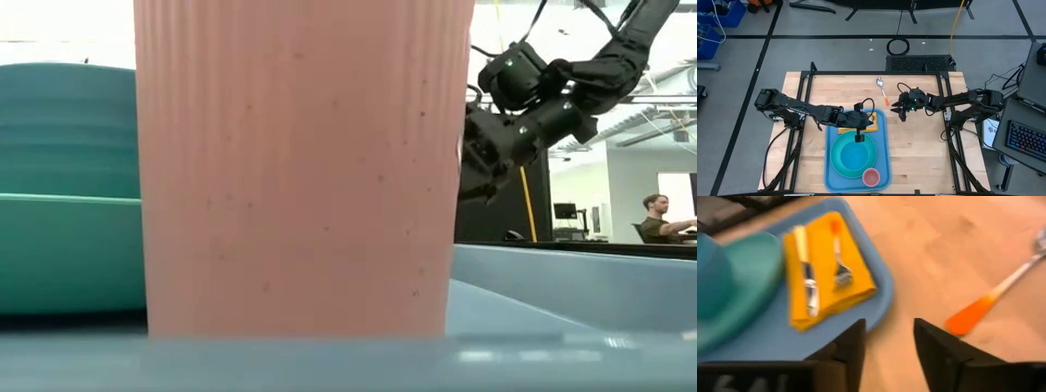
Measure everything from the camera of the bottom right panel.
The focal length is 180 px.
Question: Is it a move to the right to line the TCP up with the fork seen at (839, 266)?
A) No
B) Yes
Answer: A

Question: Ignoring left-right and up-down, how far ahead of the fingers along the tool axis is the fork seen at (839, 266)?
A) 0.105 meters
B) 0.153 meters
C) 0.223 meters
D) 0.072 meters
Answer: B

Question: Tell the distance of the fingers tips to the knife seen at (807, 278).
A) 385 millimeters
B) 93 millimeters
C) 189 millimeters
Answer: C

